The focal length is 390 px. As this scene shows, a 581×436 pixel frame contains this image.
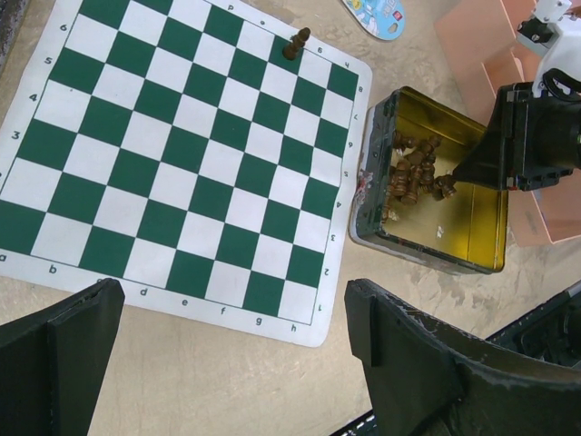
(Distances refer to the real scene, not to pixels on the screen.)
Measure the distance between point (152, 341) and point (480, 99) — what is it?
490 mm

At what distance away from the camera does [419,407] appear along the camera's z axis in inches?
3.57

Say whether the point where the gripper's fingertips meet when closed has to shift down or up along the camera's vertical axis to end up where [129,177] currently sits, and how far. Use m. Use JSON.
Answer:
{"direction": "up", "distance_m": 0.062}

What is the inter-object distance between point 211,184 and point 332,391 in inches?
9.34

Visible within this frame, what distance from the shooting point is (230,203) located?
37.5 cm

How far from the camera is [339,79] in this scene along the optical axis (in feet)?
1.507

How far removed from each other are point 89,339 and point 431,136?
46.6cm

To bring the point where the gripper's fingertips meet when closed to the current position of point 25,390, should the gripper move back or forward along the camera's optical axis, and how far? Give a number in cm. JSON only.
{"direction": "back", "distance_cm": 6.7}

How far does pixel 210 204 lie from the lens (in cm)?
36.6

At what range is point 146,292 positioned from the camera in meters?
0.328

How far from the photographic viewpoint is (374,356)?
4.76 inches

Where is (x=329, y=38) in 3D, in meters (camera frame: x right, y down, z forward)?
(0.044, -0.211, 0.465)

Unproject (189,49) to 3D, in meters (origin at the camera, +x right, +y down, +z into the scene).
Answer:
(-0.102, -0.168, 0.383)

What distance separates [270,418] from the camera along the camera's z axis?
359 millimetres

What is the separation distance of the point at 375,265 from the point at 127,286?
0.851ft

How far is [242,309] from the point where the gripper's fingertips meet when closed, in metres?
0.226

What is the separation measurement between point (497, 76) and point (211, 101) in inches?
14.97

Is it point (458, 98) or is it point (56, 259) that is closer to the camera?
point (56, 259)

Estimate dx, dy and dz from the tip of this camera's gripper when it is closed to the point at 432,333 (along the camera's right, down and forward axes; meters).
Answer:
(0.053, 0.001, -0.052)

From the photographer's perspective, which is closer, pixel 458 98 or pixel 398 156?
pixel 398 156

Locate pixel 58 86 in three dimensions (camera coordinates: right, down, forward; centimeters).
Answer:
(-20.2, -11.4, 32.4)

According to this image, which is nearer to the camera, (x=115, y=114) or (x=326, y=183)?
(x=115, y=114)

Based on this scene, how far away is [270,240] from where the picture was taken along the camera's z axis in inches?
15.23

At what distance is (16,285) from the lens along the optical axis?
287 millimetres

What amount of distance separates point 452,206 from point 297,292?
23.7cm

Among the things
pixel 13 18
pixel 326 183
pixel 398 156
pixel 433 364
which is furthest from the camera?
pixel 398 156

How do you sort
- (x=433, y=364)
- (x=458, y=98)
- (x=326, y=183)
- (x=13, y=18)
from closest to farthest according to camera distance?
(x=433, y=364) → (x=13, y=18) → (x=326, y=183) → (x=458, y=98)
